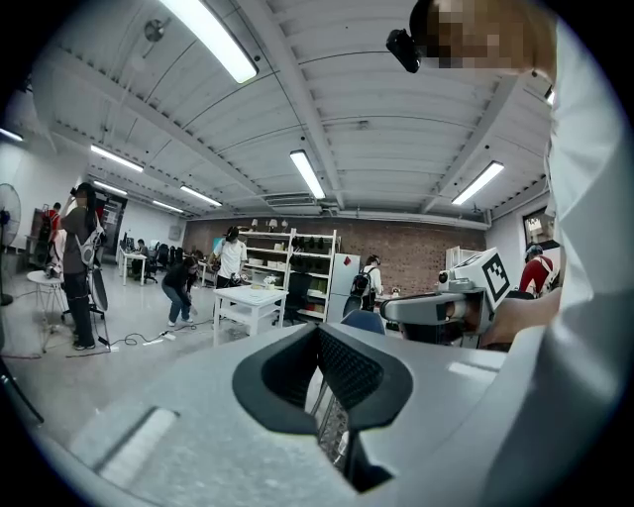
### What's the 3D distance pixel (300,316) to pixel (404,294)? Give it in cm. Just the number.
245

### Find how much deeper pixel (404,294) is than pixel (287,129) in this image. Give it in cm. Just the number.
142

### Distance of pixel (391,284) relative to pixel (184,225)? Give it in cm. Just the number.
719

